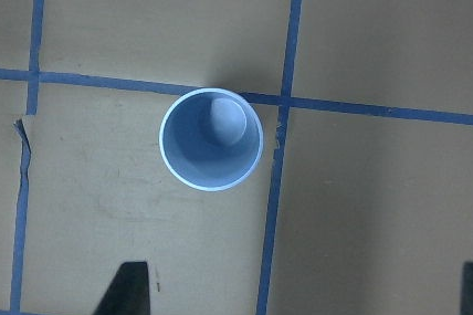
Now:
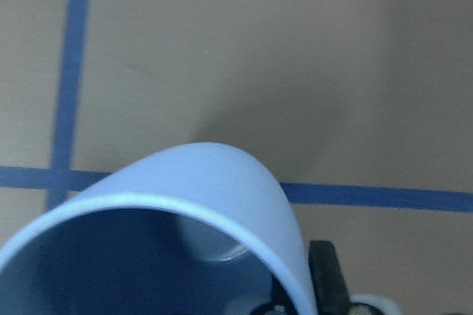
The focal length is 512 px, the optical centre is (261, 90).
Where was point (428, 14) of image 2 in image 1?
[470, 25]
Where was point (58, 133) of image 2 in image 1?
[283, 82]
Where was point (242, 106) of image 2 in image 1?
[374, 70]
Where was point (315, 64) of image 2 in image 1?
[411, 49]
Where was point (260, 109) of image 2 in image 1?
[383, 72]
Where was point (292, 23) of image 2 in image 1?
[400, 29]
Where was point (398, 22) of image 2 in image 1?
[454, 28]
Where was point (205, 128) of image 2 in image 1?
[355, 81]
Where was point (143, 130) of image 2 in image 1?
[324, 81]
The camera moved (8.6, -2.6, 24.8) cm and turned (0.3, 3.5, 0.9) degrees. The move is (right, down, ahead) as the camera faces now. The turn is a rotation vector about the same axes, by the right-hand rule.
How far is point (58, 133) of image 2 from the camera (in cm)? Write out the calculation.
In image 1: (283, 82)
Lens distortion: small
Corrected for the turn = (283, 82) rotated by (-0.3, -3.5, -0.9) degrees = (252, 85)
Shift in x = 252 - 58 = 194 px
Pixels from centre = 252 - 261 = -9 px
Depth = (focal length * move right - pixels from centre * move ahead) / shift = (512 * 8.6 - (-9) * 24.8) / 194 = (4403.2 - (-223.2)) / 194 = 4626.4 / 194 = 23.8 cm
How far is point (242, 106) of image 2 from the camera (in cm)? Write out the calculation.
In image 1: (374, 70)
Lens distortion: small
Corrected for the turn = (374, 70) rotated by (-0.3, -3.5, -0.9) degrees = (341, 71)
Shift in x = 341 - 242 = 99 px
Pixels from centre = 341 - 261 = 80 px
Depth = (focal length * move right - pixels from centre * move ahead) / shift = (512 * 8.6 - 80 * 24.8) / 99 = (4403.2 - 1984) / 99 = 2419.2 / 99 = 24.4 cm
